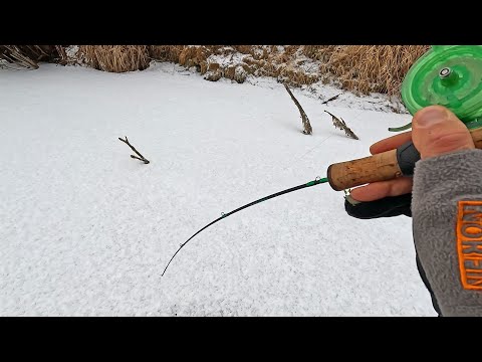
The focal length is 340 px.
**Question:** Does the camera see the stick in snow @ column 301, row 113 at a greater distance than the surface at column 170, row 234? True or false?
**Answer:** True.

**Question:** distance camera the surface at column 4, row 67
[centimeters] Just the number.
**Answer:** 238.6

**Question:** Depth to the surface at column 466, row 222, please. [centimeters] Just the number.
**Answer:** 38.9

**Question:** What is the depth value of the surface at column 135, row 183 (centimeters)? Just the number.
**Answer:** 134.9

